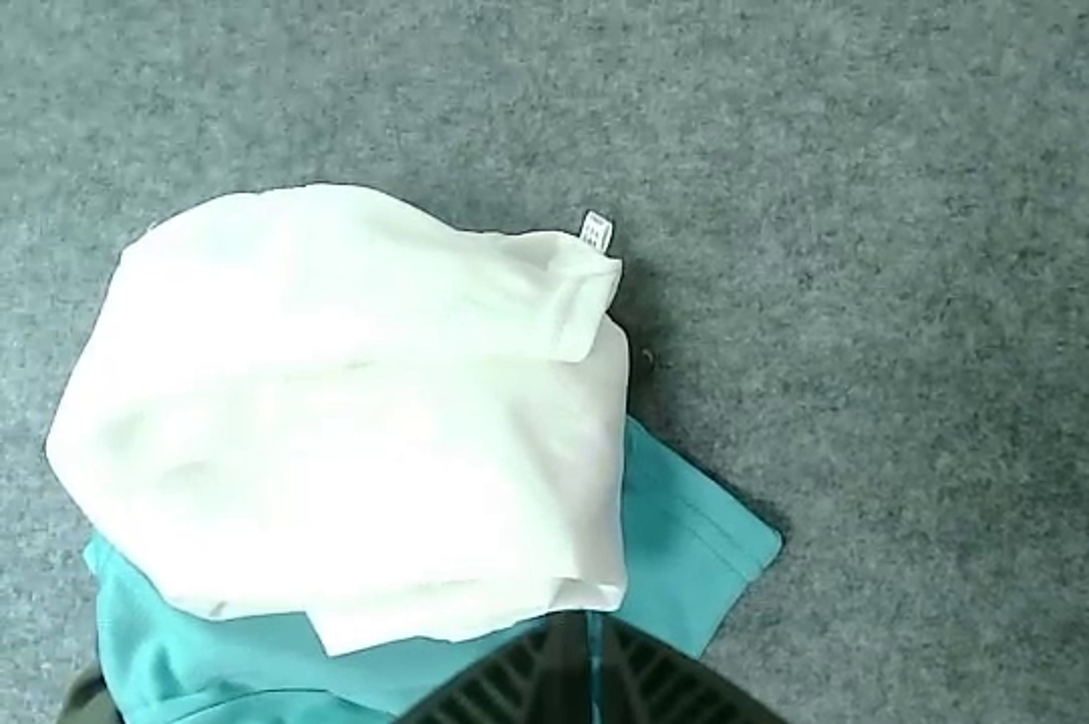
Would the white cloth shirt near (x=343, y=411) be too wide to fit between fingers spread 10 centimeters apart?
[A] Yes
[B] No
A
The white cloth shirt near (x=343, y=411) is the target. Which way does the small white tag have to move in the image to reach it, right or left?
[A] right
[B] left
B
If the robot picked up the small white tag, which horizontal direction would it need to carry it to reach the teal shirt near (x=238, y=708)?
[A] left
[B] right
A
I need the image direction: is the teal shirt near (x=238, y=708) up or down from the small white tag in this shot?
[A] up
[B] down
B
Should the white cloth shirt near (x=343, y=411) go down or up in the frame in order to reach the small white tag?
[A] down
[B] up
B
